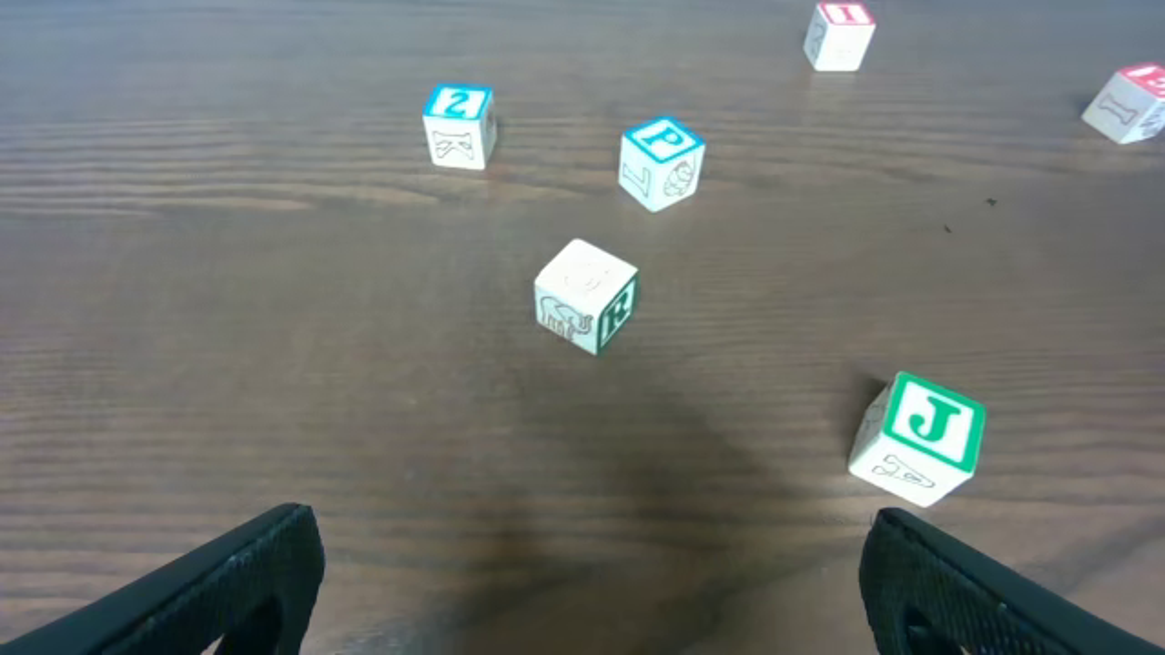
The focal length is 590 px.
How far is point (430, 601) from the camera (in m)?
0.188
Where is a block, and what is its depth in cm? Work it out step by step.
Location: (920, 433)
Edge pixels: (898, 494), (944, 387)
Span in pixels = sqrt((944 - 898)^2 + (494 - 387)^2) = 116 px
True span: about 4.1 cm
Distance from the camera = focal length * true span / span in pixels = 590 * 4.1 / 116 = 20.9 cm
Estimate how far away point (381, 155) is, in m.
0.318
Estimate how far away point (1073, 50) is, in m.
0.406
